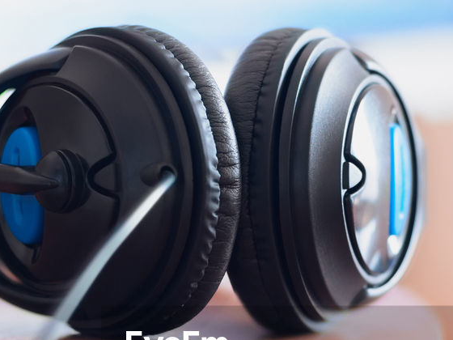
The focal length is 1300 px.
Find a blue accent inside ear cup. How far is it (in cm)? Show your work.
Location: (23, 204)
Opposite edges: (20, 126), (26, 244)
Apparent size = √((26 − 20)² + (244 − 126)²) = 118 px
True size ≈ 3.3 cm
Depth = focal length × true size / apparent size = 1300 × 3.3 / 118 = 36.4 cm
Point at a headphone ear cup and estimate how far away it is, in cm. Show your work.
Location: (227, 185)
Opposite edges: (194, 53), (209, 299)
Apparent size = √((209 − 194)² + (299 − 53)²) = 246 px
True size ≈ 6.6 cm
Depth = focal length × true size / apparent size = 1300 × 6.6 / 246 = 34.9 cm
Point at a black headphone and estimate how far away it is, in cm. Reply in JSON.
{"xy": [122, 135], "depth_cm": 33.9}
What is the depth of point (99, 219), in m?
0.34
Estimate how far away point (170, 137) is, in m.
0.34
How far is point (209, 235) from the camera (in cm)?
34.1
